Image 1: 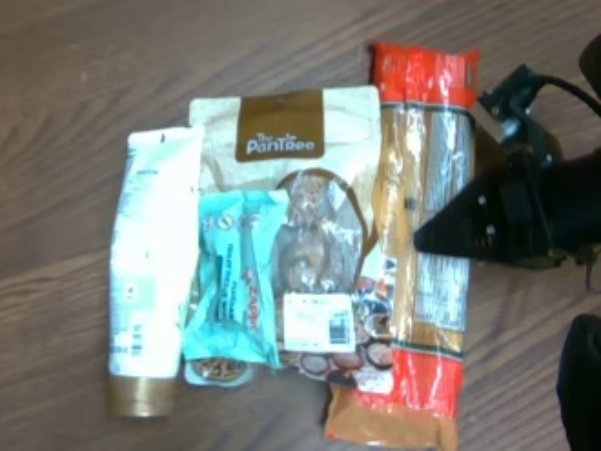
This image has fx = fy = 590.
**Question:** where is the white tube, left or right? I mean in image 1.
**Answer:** left

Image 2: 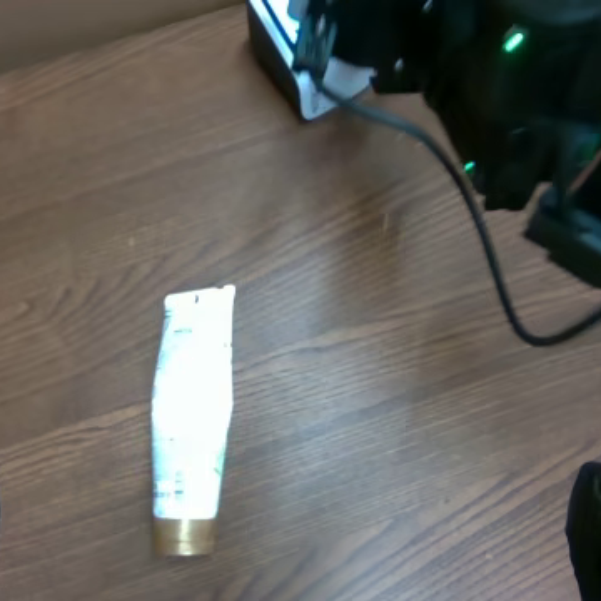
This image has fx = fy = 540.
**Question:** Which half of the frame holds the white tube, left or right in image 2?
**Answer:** left

